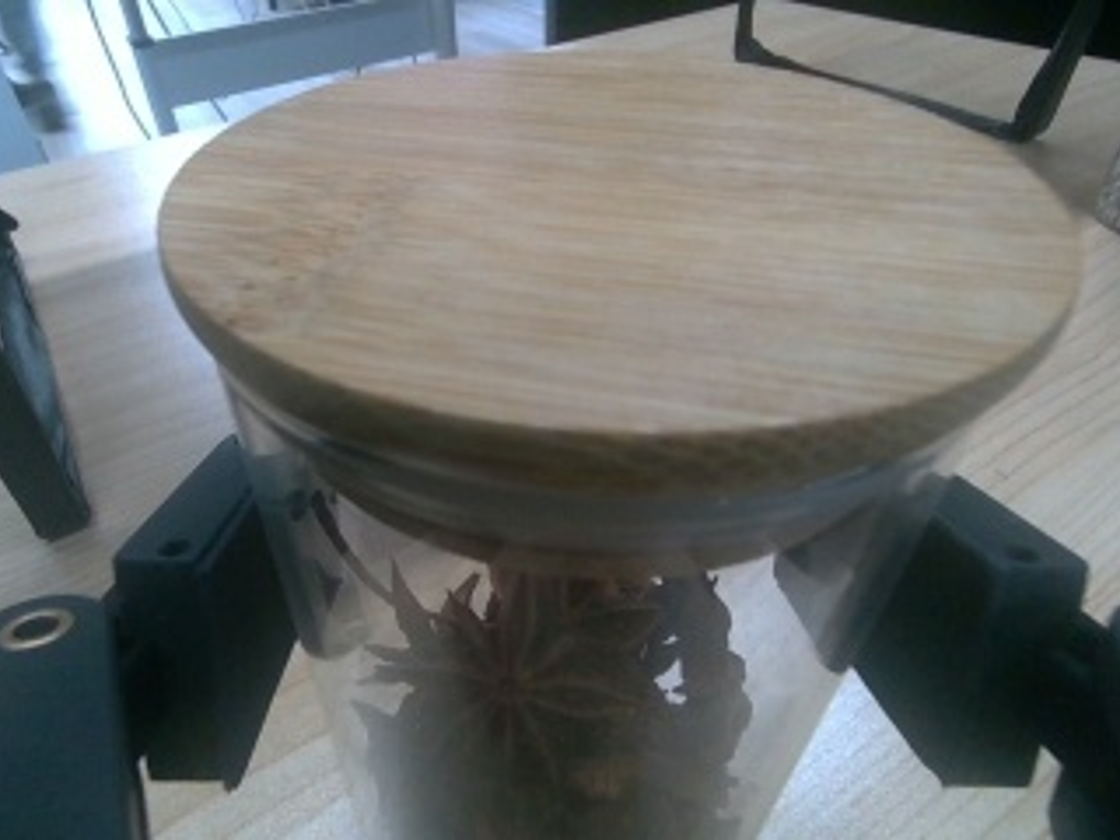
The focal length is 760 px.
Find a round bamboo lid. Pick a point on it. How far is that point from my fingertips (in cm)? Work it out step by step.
Where the fingertips would meet: at (562, 464), depth ≈ 11.2 cm
Round bamboo lid: at (603, 274), depth ≈ 6.0 cm
Ahead = object depth − fingertip depth = 6.0 − 11.2 = -5.2 cm
Right of the fingertips ≈ -0.2 cm
Down from the fingertips ≈ -1.8 cm
Total distance = √(ahead² + right² + down²) = √((-5.2)² + (-0.2)² + (-1.8)²) = 5.5 cm
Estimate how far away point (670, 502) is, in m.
0.051
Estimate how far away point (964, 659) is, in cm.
7.4
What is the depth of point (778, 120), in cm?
8.5
